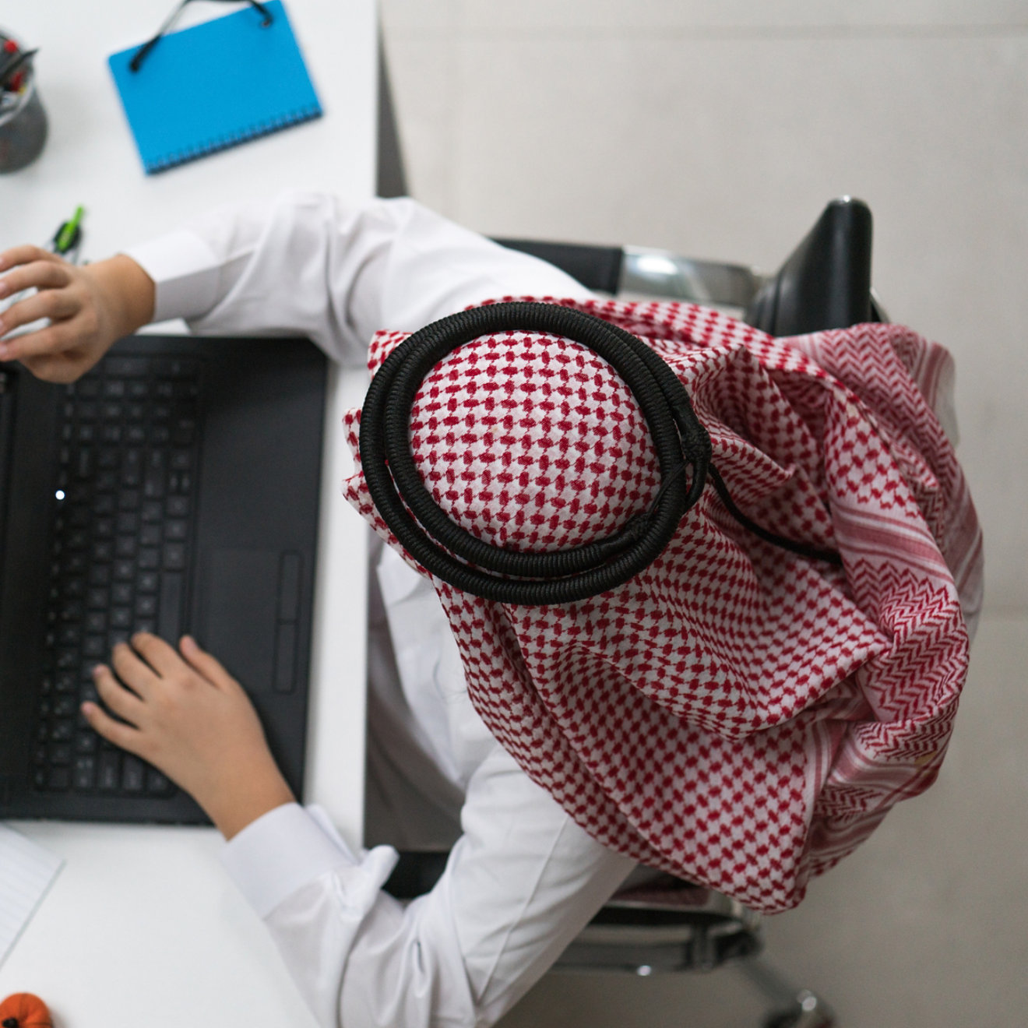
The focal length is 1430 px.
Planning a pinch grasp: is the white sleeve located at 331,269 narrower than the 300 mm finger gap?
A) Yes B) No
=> A
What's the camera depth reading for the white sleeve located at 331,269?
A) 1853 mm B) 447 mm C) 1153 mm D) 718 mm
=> C
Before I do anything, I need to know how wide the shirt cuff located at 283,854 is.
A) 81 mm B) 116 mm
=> A
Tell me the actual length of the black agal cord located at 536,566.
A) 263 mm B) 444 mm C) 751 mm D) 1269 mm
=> A
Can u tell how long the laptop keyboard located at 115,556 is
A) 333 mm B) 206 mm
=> A
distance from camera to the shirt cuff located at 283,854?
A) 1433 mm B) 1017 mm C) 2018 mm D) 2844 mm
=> B
